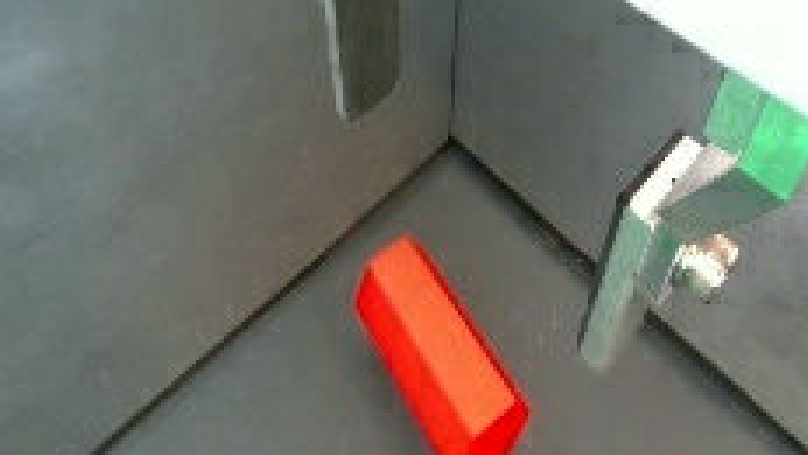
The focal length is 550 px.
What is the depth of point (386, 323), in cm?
30.1
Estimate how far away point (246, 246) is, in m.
0.335
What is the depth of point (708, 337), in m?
0.317
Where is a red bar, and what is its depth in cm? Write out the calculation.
Pixel: (459, 393)
Edges: (399, 385), (478, 334)
Size in the image = √((478 - 399)² + (385 - 334)²) = 94 px
Real size ≈ 4.7 cm
Distance = focal length · real size / size in the image = 550 · 4.7 / 94 = 27.5 cm
